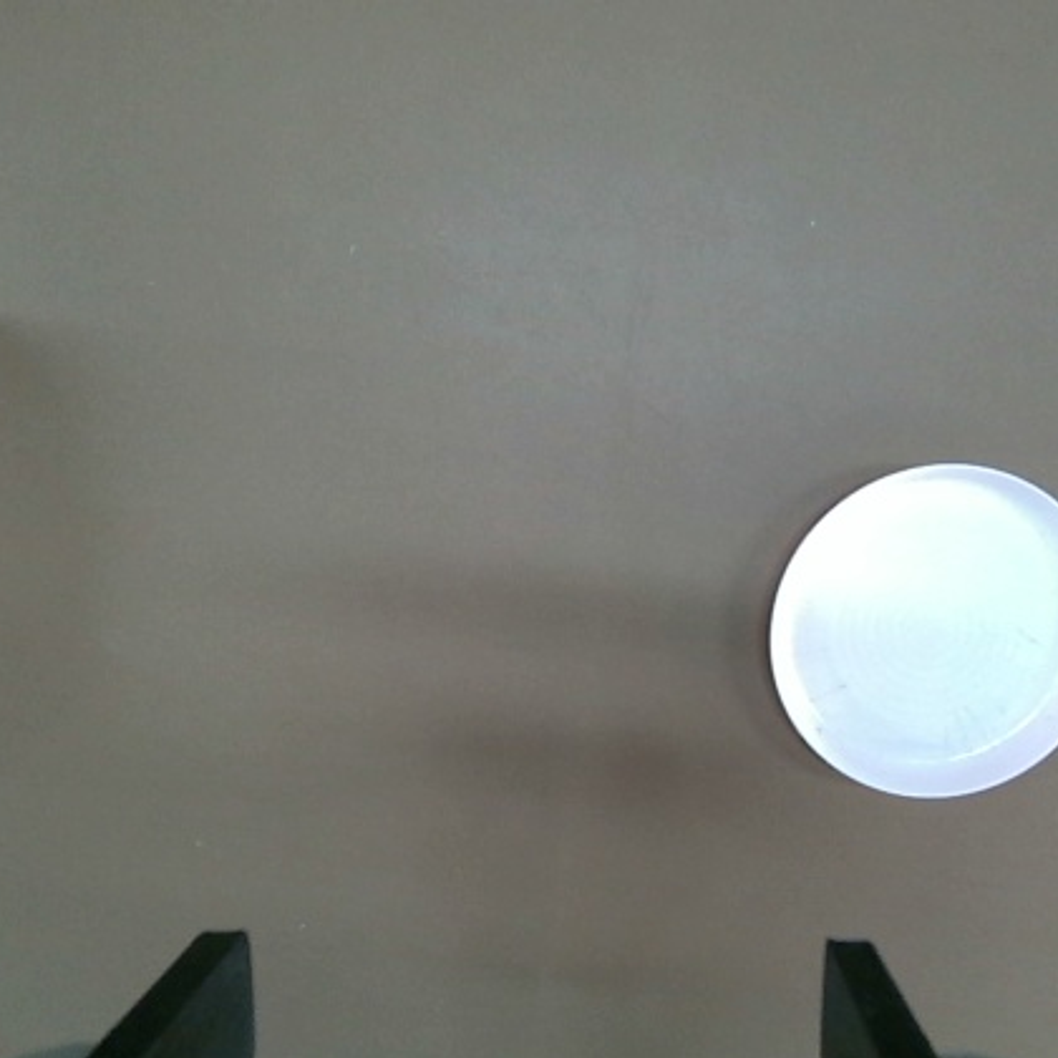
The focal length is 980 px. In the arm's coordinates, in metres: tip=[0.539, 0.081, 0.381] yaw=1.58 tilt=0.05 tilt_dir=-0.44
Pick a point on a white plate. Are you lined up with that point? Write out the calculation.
White plate: at (943, 610)
Where the gripper would land: (599, 604)
Offset right in the image ≈ 0.190 m
Offset up in the image ≈ -0.004 m
Image right, in the arm's axes = (cos(yaw), sin(yaw)) = (cos(1.58), sin(1.58)) = (-0.009, 1.000)
Image up, in the arm's axes = (-sin(yaw), cos(yaw)) = (-1.000, -0.009)
Move = offset right * image right + offset up * image up = 0.190 * (-0.009, 1.000) + (-0.004) * (-1.000, -0.009) = (0.002, 0.190) m
New position = tip + move = (0.539, 0.081) + (0.002, 0.190) = (0.541, 0.271) m
Distance to move = sqrt(0.002^2 + 0.190^2) = 0.190 m
Lined up (within 0.02 m)? 0.190 >= 0.02, so no
